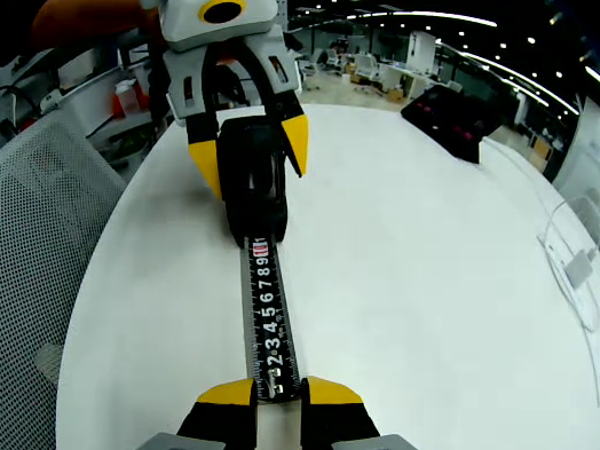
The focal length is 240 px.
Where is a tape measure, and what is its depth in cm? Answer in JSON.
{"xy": [275, 373], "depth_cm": 11.7}
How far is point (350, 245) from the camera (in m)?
0.19
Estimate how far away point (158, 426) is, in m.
0.10
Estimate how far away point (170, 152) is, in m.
0.32
